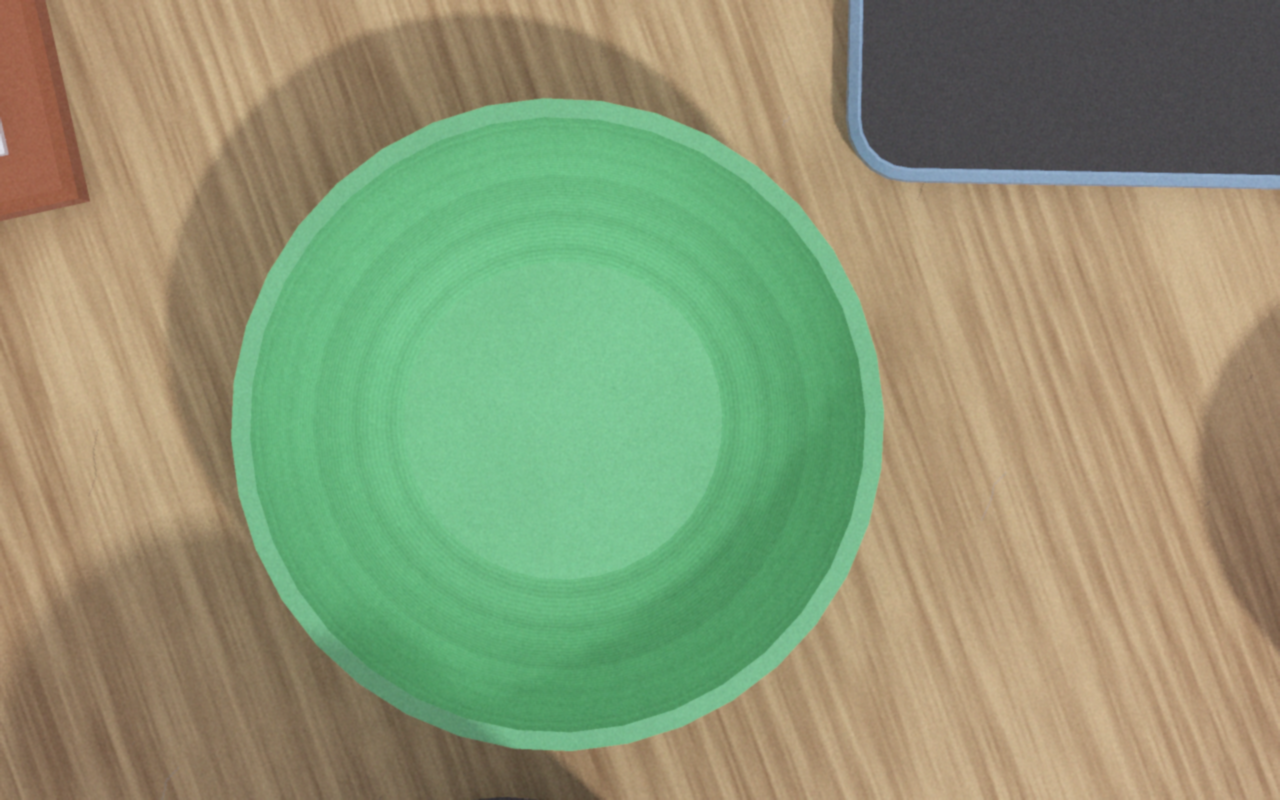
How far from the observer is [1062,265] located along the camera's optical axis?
47.6 centimetres

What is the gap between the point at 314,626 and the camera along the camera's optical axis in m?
0.44

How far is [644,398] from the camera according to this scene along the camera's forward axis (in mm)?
473

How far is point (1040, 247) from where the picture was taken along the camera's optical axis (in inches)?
18.75

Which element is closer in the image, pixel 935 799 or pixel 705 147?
pixel 705 147

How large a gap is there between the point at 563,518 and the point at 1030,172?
9.9cm

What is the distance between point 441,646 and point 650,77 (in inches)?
4.11

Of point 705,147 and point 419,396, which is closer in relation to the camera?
point 705,147

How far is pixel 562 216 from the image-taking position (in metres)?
0.47

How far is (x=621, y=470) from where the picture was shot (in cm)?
47.3

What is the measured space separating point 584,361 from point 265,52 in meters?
0.08

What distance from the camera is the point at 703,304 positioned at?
0.47 meters

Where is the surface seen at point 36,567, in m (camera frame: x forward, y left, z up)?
(0.477, 0.105, -0.029)

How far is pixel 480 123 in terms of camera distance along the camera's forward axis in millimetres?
441

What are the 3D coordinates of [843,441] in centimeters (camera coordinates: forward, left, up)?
(45.0, -3.3, -0.7)

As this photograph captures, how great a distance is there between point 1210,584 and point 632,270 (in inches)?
4.50

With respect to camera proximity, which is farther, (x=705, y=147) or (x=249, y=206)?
(x=249, y=206)
